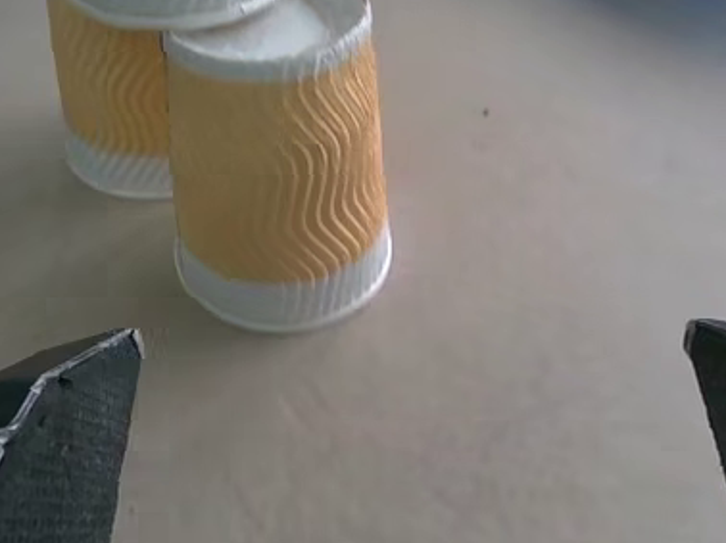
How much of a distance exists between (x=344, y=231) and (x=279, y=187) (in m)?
0.026

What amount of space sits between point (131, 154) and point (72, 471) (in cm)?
19.3

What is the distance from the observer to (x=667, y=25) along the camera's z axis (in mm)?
349

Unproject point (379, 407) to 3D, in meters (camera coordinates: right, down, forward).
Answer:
(0.004, 0.038, 0.212)

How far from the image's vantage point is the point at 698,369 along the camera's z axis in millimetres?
102

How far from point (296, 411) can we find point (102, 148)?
4.60 inches

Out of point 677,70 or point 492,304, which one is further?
point 677,70

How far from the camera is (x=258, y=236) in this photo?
208 millimetres

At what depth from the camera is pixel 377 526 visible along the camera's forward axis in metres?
0.189

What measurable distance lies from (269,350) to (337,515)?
0.181 ft

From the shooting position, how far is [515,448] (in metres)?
0.204

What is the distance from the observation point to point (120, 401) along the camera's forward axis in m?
0.093

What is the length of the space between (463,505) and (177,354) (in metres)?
0.093

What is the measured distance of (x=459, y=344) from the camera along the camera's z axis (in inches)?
8.93

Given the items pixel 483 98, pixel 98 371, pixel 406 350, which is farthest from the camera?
pixel 483 98

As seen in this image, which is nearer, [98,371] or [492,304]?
[98,371]

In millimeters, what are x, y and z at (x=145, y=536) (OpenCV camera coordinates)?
(-54, 66, 186)

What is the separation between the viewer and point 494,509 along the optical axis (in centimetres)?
19.2

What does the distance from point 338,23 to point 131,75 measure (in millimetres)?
80

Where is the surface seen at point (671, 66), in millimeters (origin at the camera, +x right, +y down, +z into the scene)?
(133, -89, 328)

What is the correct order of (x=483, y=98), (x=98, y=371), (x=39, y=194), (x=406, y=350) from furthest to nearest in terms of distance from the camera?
(x=483, y=98) → (x=39, y=194) → (x=406, y=350) → (x=98, y=371)

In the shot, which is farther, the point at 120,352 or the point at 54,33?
the point at 54,33

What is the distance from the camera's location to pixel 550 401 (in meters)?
0.214
